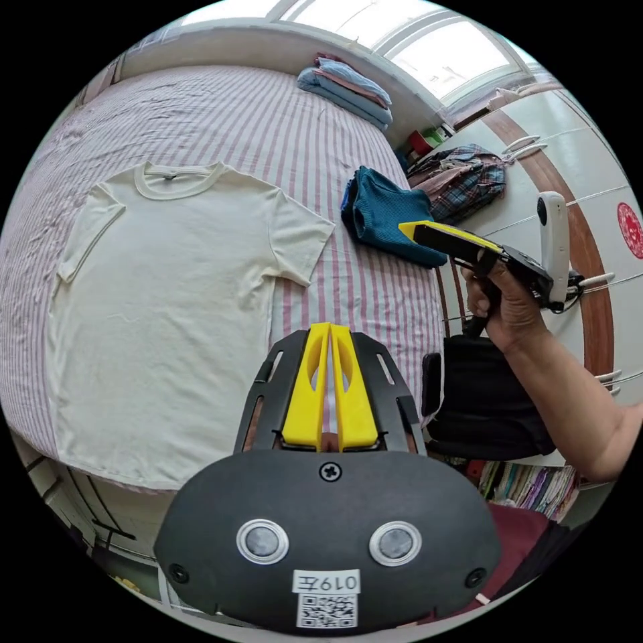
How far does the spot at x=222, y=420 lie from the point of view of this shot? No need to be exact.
0.27 m.

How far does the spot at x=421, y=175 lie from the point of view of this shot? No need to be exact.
0.99 m.

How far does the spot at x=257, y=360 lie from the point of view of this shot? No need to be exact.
0.31 m.

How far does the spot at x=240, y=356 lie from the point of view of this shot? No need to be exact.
0.30 m.

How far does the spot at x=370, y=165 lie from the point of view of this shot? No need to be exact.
0.59 m.

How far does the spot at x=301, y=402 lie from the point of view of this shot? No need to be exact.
0.07 m.

